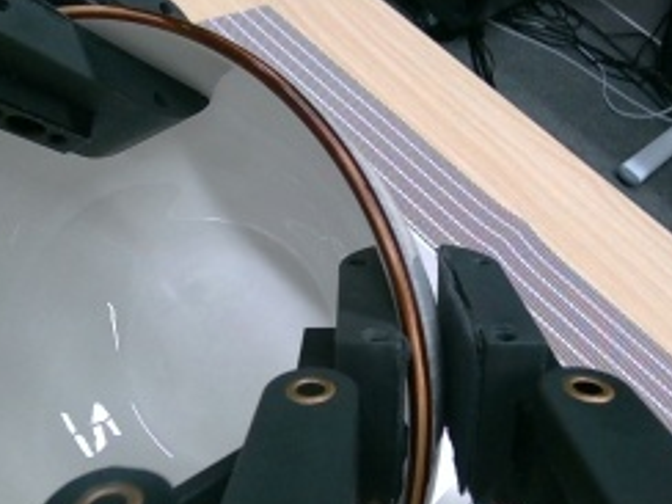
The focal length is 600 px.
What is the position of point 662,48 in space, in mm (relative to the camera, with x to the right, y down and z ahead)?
(1064, -664, 1897)

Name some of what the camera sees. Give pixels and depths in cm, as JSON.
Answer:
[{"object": "bowl", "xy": [56, 340], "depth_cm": 13.3}]

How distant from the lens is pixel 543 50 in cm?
187.5

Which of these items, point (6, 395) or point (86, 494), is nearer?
point (86, 494)

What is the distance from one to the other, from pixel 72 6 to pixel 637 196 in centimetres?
169.4

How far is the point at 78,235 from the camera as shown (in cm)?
12.6

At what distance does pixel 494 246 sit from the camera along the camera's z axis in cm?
33.2

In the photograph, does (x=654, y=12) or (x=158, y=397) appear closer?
(x=158, y=397)

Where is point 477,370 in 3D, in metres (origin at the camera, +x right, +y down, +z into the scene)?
(0.017, 0.014, 0.069)

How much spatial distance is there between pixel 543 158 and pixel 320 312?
0.32 meters

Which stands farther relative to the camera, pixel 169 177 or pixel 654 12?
pixel 654 12

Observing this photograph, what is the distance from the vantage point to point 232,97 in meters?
0.10

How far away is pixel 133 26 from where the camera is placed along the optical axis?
0.10 metres

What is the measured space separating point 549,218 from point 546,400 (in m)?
0.32

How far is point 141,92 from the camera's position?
99 millimetres

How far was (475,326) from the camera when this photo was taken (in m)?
0.07

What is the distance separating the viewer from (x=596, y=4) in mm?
2032

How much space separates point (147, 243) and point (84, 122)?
32 millimetres
